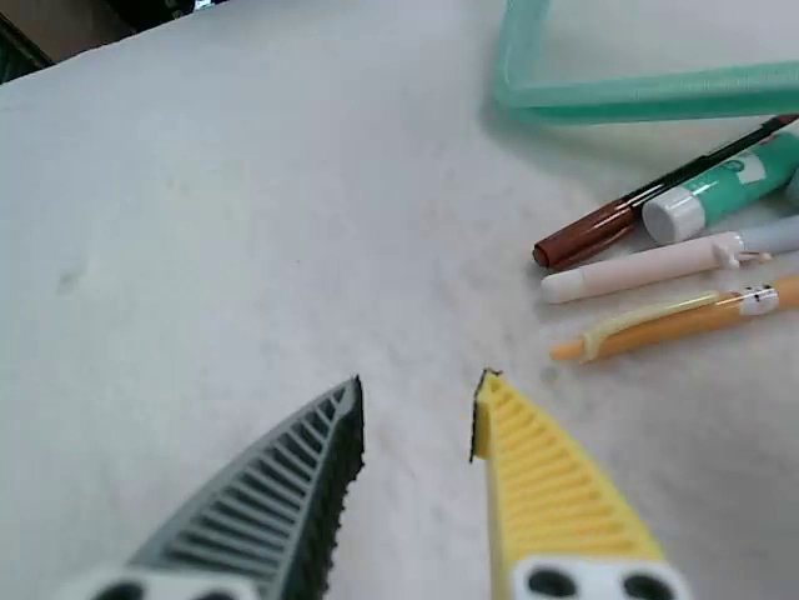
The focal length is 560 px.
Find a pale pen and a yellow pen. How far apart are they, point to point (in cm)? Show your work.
Pale pen: pixel (643, 268), depth: about 20.4 cm
Yellow pen: pixel (681, 320), depth: about 19.0 cm
Gap in the image plane: about 2.0 cm
Depth gap = 20.4 - 19.0 = 1.4 cm
Straight-line distance = sqrt(gap in the image plane^2 + depth gap^2) = sqrt(2.0^2 + 1.4^2) = 2.4 cm
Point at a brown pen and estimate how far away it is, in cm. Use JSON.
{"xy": [599, 225], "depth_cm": 21.6}
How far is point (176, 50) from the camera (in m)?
0.392
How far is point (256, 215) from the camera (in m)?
0.282
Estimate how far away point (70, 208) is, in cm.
31.9
